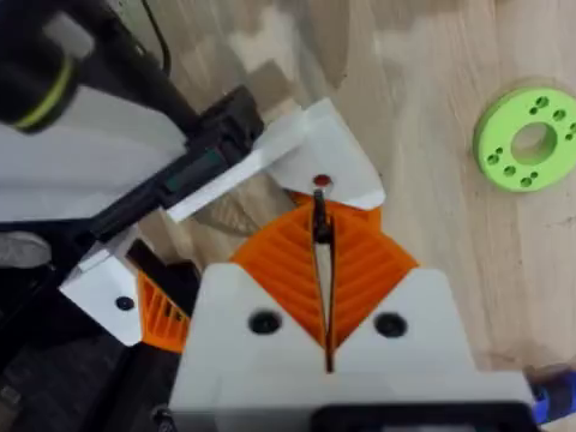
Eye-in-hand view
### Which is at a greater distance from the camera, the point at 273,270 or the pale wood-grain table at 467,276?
the pale wood-grain table at 467,276

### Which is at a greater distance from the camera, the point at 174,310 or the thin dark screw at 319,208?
the point at 174,310

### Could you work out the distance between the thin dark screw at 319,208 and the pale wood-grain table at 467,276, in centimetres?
~31.5 cm

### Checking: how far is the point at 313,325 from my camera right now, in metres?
~0.145 m

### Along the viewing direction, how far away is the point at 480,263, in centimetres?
~43.2 cm

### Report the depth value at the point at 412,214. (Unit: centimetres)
~41.3 cm

